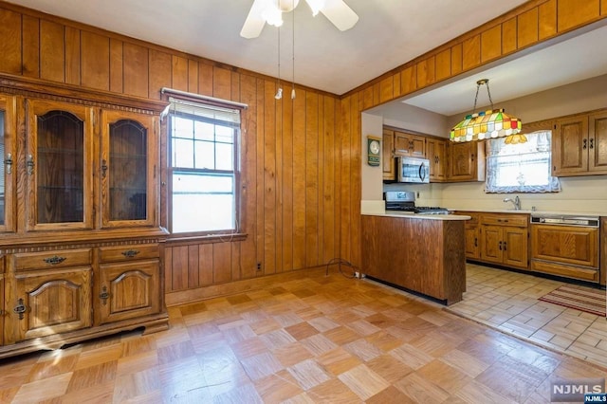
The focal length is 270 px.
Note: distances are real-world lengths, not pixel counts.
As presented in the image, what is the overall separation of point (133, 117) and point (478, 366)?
126 inches

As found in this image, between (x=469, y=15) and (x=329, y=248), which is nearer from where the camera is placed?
(x=469, y=15)

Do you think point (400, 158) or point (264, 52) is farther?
point (400, 158)

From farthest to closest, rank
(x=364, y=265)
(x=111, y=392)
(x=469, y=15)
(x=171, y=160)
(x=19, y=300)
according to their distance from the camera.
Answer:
1. (x=364, y=265)
2. (x=171, y=160)
3. (x=469, y=15)
4. (x=19, y=300)
5. (x=111, y=392)

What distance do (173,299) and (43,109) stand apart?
78.1 inches

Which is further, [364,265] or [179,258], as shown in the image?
[364,265]

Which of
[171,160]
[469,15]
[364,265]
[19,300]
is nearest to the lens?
[19,300]

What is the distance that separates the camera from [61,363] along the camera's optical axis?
6.05 feet

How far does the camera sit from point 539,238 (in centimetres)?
376

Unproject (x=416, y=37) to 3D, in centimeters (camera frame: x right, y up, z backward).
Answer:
(107, 156, -253)

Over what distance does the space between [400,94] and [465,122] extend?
0.93 m

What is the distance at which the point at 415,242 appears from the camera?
10.0ft

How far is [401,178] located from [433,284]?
1987 millimetres

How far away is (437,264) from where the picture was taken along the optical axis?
2.82 m

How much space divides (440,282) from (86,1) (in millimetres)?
4016

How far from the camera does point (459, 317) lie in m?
2.54

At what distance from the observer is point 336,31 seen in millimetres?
2445

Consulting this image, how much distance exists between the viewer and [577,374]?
1710 mm

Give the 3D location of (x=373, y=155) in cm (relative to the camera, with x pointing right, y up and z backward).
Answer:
(98, 66, -377)

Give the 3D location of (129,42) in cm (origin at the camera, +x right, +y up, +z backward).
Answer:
(-168, 154, -258)

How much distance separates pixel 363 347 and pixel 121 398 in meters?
1.57

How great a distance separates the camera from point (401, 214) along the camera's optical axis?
3.35 m

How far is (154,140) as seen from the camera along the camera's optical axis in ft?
7.66
